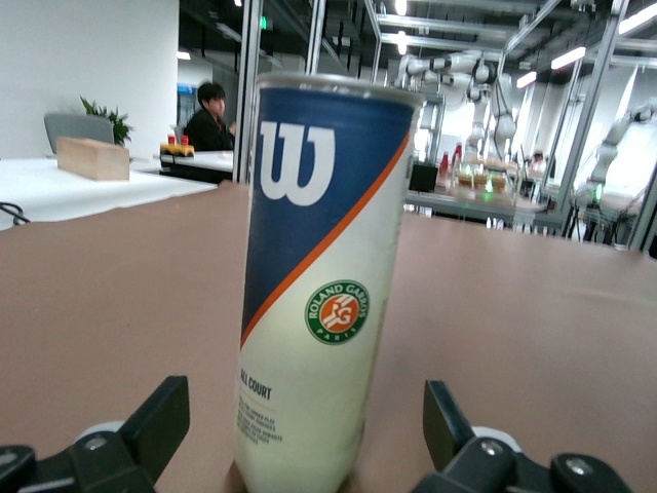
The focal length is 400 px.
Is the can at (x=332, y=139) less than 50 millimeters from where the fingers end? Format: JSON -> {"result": false}
